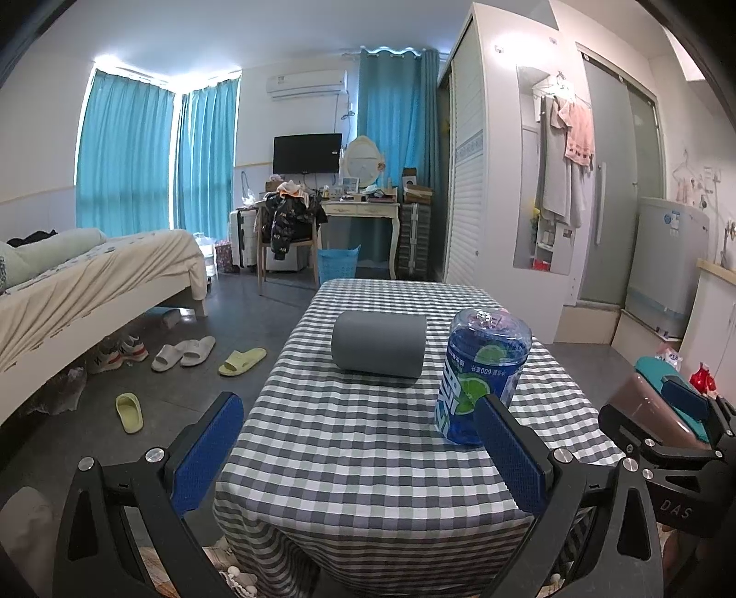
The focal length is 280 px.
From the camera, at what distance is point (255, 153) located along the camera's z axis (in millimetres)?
2668

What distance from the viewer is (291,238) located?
6.124 ft

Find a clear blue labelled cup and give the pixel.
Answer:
(483,374)

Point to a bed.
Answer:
(83,281)

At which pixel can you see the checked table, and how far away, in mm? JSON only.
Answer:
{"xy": [368, 442], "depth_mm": 230}

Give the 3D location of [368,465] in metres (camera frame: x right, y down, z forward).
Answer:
(0.009, 0.121, 0.205)

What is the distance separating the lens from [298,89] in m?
2.250

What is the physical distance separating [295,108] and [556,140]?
102.47 inches

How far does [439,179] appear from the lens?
246.5 cm

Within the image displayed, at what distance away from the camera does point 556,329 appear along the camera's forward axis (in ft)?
4.700

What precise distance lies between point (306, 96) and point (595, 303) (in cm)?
326.1

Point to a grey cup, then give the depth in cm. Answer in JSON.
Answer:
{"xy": [378, 343], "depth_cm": 29.8}

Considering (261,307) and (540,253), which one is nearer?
(540,253)

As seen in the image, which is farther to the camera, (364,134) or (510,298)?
(364,134)

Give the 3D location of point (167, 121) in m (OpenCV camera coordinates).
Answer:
(-2.395, -2.449, 2.320)

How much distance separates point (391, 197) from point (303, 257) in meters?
1.051

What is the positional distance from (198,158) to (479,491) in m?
3.984

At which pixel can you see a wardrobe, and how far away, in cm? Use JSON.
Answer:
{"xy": [488, 193], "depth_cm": 120.0}

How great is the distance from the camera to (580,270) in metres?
1.299

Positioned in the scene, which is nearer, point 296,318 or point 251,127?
point 296,318

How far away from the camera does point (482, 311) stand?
0.219 meters

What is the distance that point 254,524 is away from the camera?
158 millimetres
